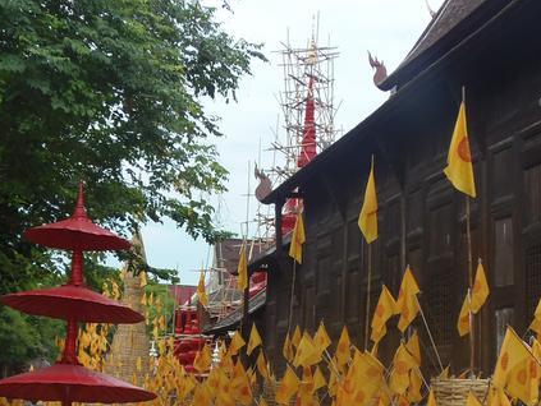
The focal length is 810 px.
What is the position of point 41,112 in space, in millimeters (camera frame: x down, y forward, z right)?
(-1171, 10841, -3032)

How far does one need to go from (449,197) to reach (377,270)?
10.6 feet

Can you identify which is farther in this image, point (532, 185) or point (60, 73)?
point (532, 185)

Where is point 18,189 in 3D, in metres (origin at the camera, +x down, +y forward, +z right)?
(-0.22, 14.39, -4.48)

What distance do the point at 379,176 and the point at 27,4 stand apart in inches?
410

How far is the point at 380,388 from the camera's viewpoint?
12.1 metres

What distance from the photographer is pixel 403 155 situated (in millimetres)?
17767

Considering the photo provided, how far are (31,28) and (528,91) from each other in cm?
799

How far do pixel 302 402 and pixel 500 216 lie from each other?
4.74 meters

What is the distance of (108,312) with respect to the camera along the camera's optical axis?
5.78 m

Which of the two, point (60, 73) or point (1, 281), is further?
point (1, 281)

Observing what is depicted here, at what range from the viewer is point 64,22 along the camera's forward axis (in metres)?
10.3

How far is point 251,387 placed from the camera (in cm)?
1953

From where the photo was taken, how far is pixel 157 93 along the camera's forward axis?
10972mm

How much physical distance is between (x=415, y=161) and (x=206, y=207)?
458cm

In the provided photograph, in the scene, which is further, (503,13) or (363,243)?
(363,243)

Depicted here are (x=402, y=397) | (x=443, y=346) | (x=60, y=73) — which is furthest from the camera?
(x=443, y=346)

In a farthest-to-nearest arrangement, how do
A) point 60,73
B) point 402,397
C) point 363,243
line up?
point 363,243, point 402,397, point 60,73

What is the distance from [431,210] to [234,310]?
59.5 ft

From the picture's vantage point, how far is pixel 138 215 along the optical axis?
1415 cm

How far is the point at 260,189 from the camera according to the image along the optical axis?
31906 mm

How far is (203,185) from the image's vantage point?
14.3m

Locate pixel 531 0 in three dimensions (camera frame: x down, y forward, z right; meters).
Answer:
(-2.86, 12.32, 3.74)
